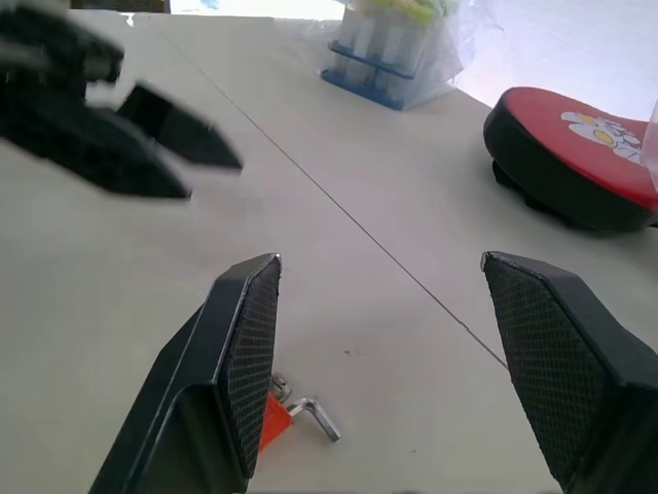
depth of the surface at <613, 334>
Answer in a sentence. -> The photo places the surface at <613, 334> at a depth of 6.3 centimeters.
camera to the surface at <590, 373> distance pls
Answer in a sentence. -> Looking through the camera, the surface at <590, 373> is about 6.1 centimeters away.
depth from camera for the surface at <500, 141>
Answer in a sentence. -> The camera's distance to the surface at <500, 141> comes out to 41.1 centimeters.
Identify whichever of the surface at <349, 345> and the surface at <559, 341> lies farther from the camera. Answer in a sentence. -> Checking the surface at <349, 345> against the surface at <559, 341>, the farther from the camera turns out to be the surface at <349, 345>.
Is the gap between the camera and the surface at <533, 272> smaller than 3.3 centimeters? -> nope
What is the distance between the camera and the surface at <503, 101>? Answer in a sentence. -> From the look of it, the surface at <503, 101> is 43.3 centimeters from the camera.
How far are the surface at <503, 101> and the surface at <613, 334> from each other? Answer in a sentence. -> Taking depth into account, the surface at <503, 101> and the surface at <613, 334> are 43.3 centimeters apart.
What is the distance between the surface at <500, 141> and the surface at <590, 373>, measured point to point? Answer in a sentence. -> distance from the surface at <500, 141> to the surface at <590, 373> is roughly 39.8 centimeters
